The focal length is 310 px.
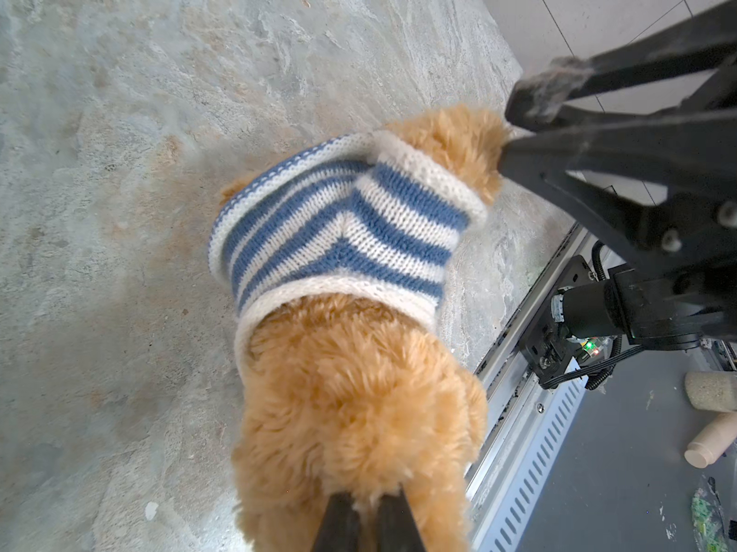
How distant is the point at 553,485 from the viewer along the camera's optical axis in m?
0.339

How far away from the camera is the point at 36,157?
204mm

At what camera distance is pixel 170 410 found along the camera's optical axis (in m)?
0.201

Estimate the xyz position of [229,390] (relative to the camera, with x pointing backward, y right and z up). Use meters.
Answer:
(-0.219, -0.101, -0.078)

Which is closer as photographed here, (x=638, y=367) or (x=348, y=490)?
(x=348, y=490)

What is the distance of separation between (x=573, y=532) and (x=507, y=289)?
0.267 meters

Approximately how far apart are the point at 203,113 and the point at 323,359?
255 millimetres

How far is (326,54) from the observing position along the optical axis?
0.341 metres

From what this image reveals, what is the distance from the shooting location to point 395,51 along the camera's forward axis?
39.6 cm

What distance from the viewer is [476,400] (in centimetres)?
11.1

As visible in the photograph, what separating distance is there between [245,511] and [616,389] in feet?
1.741

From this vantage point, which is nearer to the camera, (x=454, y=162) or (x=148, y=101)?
(x=454, y=162)

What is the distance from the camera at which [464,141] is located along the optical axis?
111 millimetres

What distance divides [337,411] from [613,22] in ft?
2.216

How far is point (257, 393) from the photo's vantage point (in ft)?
0.354

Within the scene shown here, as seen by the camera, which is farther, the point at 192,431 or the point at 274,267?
the point at 192,431

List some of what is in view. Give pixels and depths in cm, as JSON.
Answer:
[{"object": "wooden handle", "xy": [719, 433], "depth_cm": 48.8}, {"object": "shaker", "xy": [724, 391], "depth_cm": 49.5}, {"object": "blue-and-white striped shirt", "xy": [346, 233], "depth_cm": 11.1}]

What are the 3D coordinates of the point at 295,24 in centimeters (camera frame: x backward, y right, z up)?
(-33.2, -7.5, 24.2)
